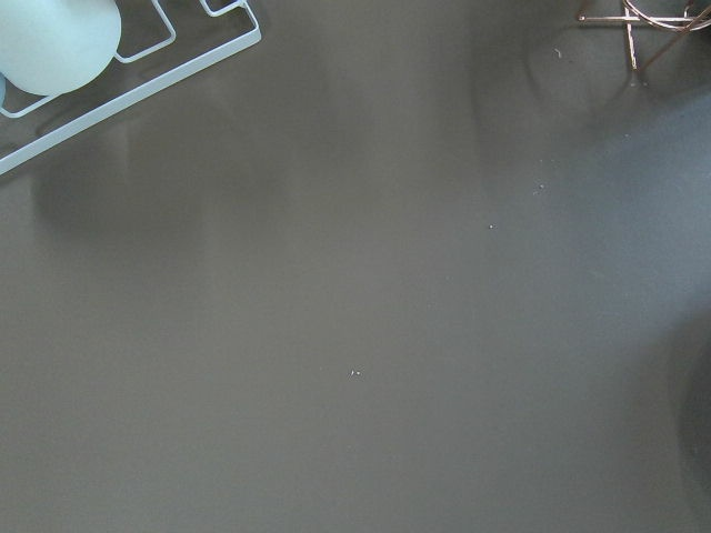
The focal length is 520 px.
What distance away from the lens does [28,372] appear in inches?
13.79

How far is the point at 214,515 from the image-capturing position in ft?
1.120

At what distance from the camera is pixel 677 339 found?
14.37 inches

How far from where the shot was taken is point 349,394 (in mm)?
354

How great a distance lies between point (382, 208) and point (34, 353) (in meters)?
0.260

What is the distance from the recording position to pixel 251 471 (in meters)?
0.346

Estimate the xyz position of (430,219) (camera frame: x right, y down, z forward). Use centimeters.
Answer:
(5.4, -3.6, 37.3)

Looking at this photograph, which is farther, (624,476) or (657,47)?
(657,47)

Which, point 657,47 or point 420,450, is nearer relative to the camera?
point 420,450

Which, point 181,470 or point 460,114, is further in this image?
point 460,114

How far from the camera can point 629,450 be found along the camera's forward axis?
1.161 ft

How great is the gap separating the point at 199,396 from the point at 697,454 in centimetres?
34.4

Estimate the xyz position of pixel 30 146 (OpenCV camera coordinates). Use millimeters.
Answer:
(-229, -87, 363)

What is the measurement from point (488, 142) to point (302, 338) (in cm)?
19.7

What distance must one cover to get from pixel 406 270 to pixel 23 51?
255 millimetres

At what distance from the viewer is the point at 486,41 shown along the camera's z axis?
393 millimetres

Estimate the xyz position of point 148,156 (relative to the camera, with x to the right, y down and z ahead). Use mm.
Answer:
(-150, -82, 374)

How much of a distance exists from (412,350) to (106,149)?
263 millimetres

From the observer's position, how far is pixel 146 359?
1.161 feet

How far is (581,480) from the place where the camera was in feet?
1.149

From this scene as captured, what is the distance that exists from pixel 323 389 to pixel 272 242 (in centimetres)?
10.9
